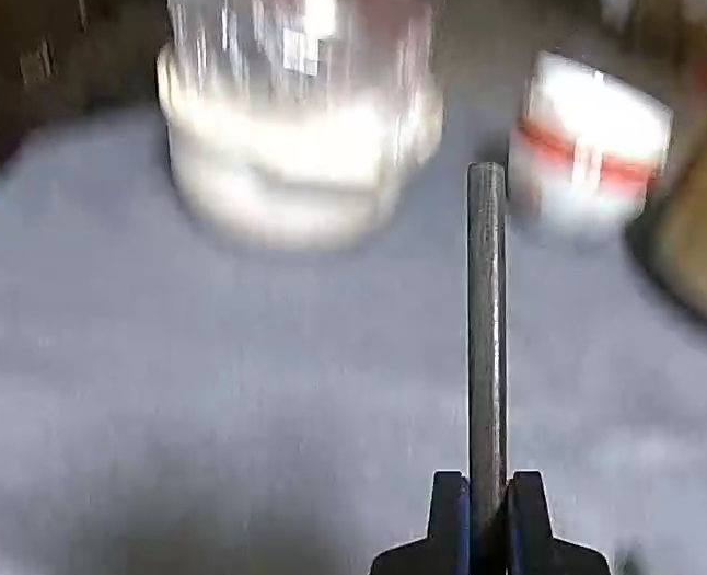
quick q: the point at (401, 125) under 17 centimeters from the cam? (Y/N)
N.
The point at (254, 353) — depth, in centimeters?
~33.2 centimeters.
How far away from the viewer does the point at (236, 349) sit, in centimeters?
~33.0 centimeters.
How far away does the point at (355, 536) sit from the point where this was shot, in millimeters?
~262 millimeters.
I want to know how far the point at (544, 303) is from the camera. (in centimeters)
~41.8 centimeters.
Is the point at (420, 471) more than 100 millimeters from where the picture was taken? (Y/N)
Y.
